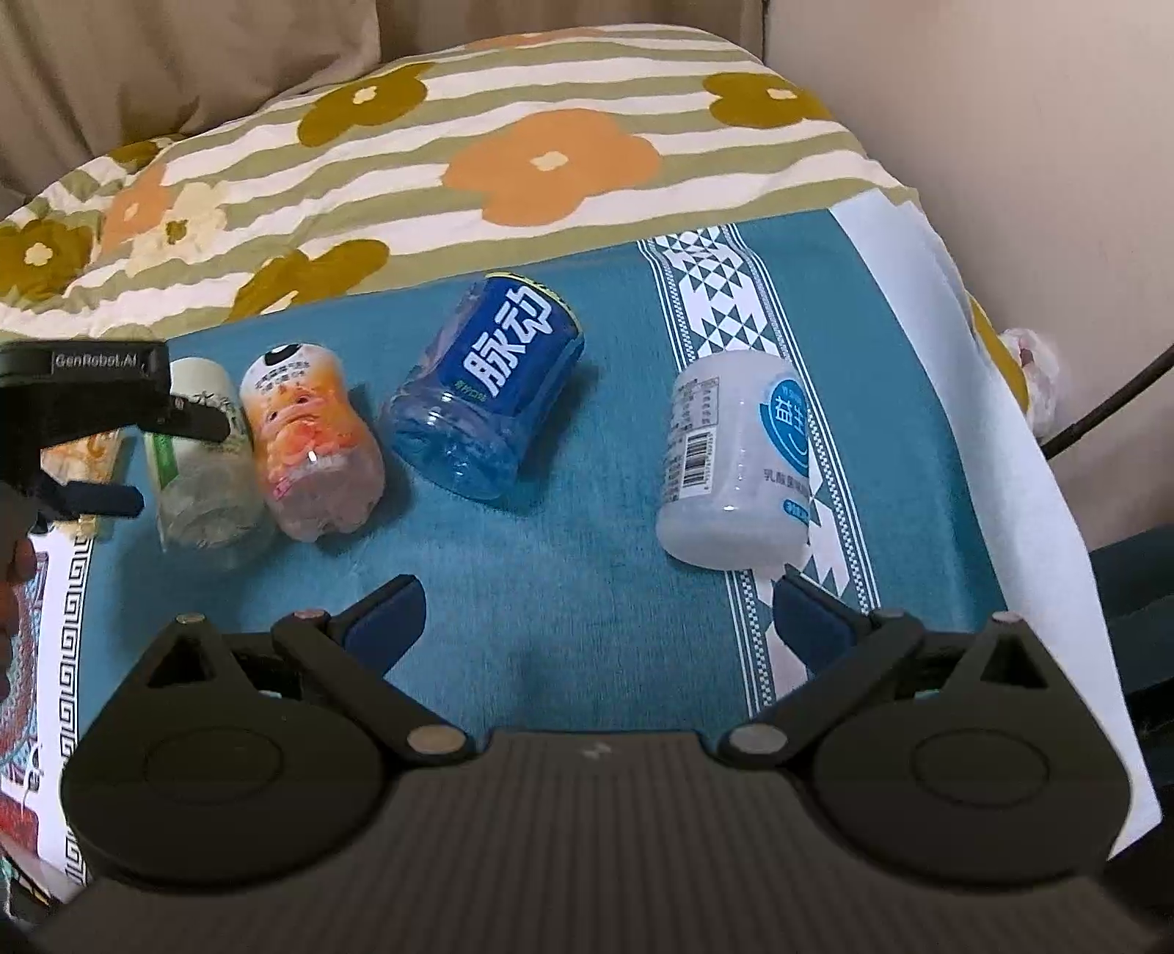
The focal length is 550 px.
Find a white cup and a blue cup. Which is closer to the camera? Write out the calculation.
White cup: at (735, 462), depth: about 18.7 cm
Blue cup: at (487, 395), depth: about 21.0 cm
Compare the depths: 18.7 < 21.0
Closer to the camera: white cup
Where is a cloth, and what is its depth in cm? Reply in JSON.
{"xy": [587, 571], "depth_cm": 23.3}
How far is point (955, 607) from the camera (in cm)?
20.8
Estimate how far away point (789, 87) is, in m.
0.745
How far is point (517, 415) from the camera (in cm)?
21.9
